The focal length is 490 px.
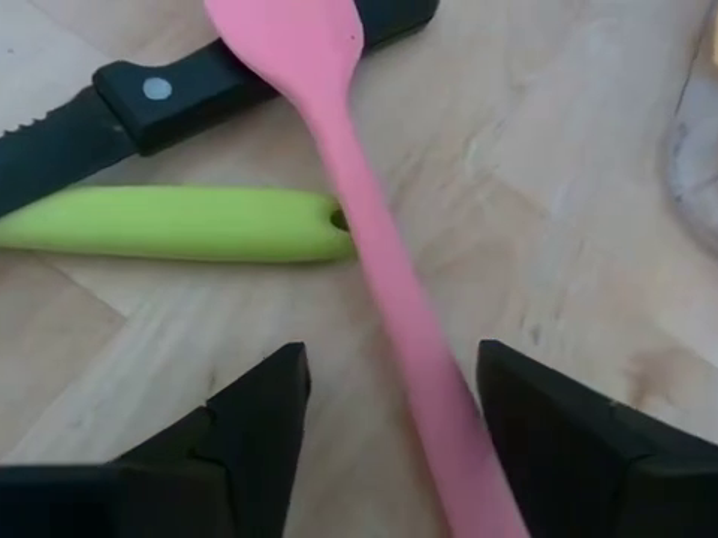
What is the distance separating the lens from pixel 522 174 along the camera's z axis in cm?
10.1

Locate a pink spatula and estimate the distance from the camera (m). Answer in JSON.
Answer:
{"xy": [367, 224], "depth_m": 0.087}

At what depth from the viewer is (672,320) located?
0.098 metres

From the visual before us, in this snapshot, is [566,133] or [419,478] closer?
[419,478]

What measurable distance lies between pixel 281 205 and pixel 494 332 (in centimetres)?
4.6

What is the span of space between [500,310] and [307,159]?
4.7 cm

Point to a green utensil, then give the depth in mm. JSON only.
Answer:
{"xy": [159, 224], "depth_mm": 75}

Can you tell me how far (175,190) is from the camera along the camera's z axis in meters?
0.077

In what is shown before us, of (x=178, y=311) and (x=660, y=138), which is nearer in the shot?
(x=178, y=311)

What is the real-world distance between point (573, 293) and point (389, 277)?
0.039m

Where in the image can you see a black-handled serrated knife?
(84,126)

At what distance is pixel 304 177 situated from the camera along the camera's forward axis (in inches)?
3.68

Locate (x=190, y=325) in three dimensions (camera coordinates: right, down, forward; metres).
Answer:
(-0.027, 0.009, 0.077)

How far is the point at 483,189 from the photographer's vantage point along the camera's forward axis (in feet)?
0.324

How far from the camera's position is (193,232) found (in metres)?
0.076

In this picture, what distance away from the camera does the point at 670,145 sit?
0.355ft

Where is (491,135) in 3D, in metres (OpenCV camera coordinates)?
(0.027, -0.028, 0.102)

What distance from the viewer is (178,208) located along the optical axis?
0.247 ft

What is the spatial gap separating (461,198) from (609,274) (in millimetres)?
34

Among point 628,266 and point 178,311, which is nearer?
point 178,311
